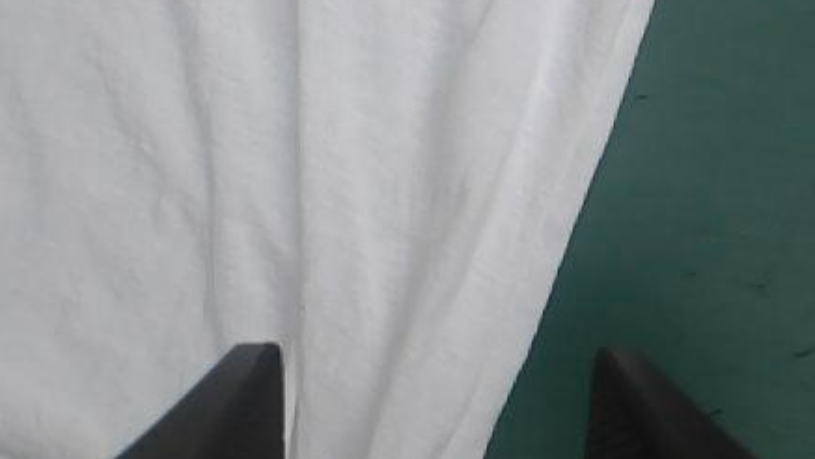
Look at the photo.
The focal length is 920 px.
### gripper pushed 30 cm where it points... still short of the T-shirt @ (206, 62)?
(A) No
(B) Yes
A

### Q: lateral offset of the T-shirt @ (206, 62) from the end effector's fingertips.
(A) left: 7.8 cm
(B) right: 7.8 cm
A

